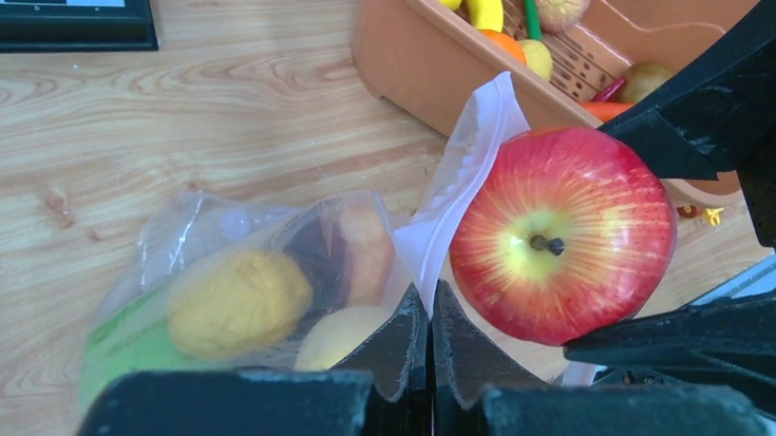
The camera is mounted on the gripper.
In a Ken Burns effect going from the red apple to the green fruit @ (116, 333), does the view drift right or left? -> Left
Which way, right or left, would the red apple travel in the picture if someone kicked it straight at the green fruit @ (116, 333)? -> Left
